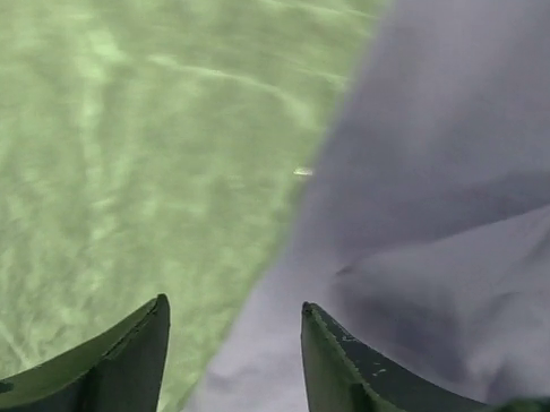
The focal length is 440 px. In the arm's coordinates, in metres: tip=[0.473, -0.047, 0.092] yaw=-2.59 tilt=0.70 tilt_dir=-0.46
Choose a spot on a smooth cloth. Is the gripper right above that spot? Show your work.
Smooth cloth: at (453, 235)
Going straight down, the gripper lands at: (301, 255)
Error right in the picture ≈ 0.064 m
Error up in the picture ≈ 0.017 m
Picture right, in the arm's axes = (cos(yaw), sin(yaw)) = (cos(-2.59), sin(-2.59)) = (-0.852, -0.524)
Picture up, in the arm's axes = (-sin(yaw), cos(yaw)) = (0.524, -0.852)
Move = error right * picture right + error up * picture up = 0.064 * (-0.852, -0.524) + 0.017 * (0.524, -0.852) = (-0.046, -0.048) m
Target = tip + move = (0.473, -0.047) + (-0.046, -0.048) = (0.427, -0.095) m
Length of the move = sqrt((-0.046)^2 + (-0.048)^2) = 0.066 m
Lined up (within 0.02 m)? 0.066 >= 0.02, so no
